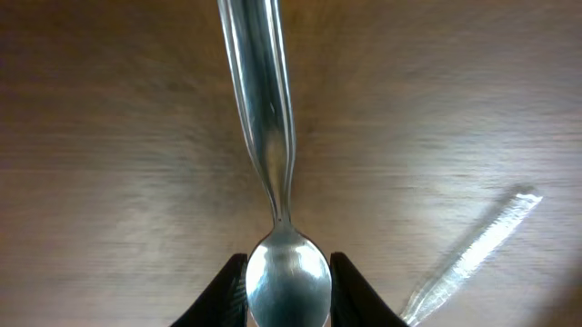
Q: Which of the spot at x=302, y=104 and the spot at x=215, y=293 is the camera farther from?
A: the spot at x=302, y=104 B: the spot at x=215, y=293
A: A
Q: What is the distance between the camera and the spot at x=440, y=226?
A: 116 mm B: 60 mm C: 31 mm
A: A
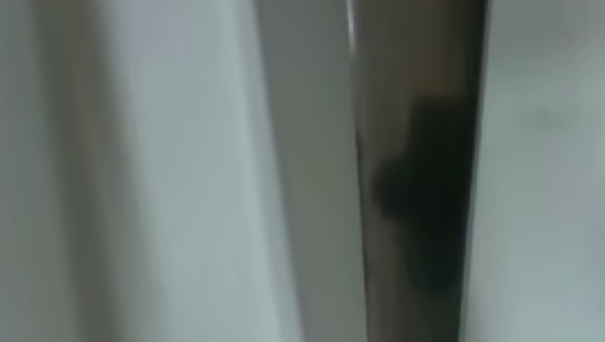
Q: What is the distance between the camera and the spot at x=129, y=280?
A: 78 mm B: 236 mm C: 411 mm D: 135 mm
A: B
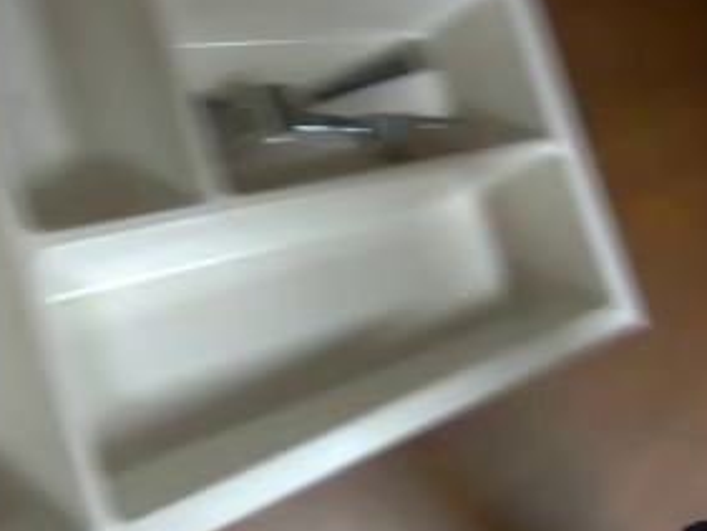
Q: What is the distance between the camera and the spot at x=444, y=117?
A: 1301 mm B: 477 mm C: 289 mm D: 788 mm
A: B
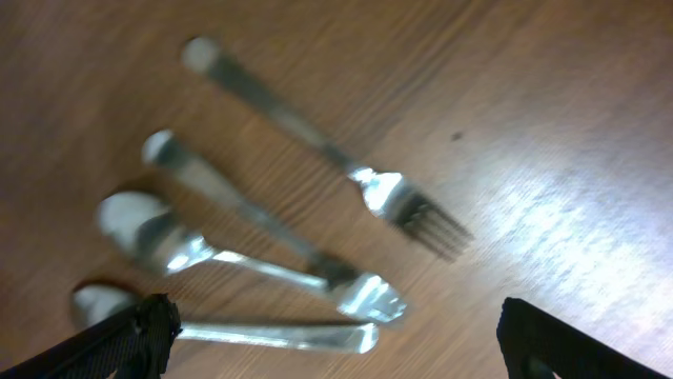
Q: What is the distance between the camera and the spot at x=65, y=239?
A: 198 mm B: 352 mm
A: A
